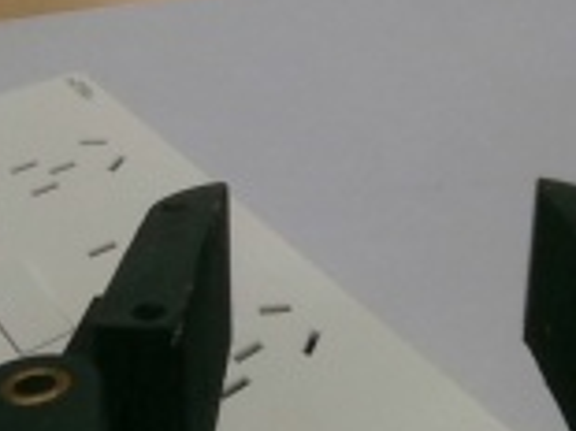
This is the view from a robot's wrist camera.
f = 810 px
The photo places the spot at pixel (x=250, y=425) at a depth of 7 in.
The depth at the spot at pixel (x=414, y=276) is 10 in.
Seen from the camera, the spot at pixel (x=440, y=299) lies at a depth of 10 in.
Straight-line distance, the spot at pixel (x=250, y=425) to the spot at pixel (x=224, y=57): 8 in.
